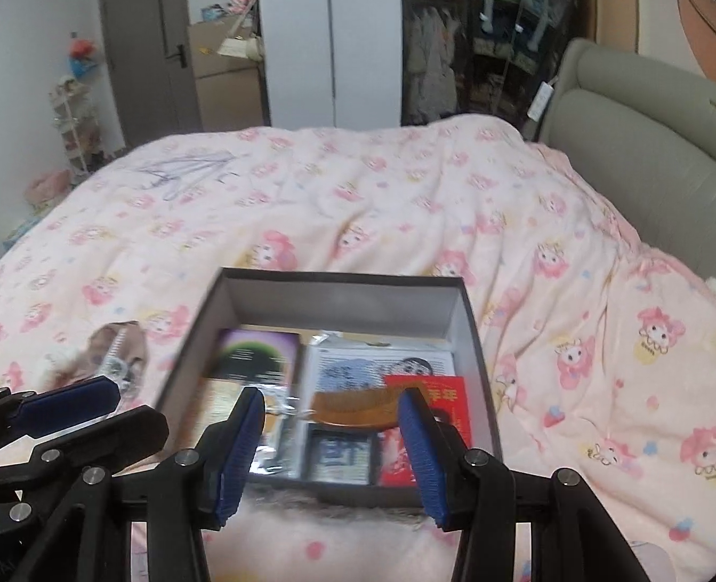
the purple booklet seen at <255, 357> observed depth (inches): 14.1
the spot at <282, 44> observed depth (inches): 57.2
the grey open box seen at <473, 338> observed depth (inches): 12.9
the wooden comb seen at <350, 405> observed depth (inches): 12.7
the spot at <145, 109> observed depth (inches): 80.5
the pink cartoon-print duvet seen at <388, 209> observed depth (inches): 25.9
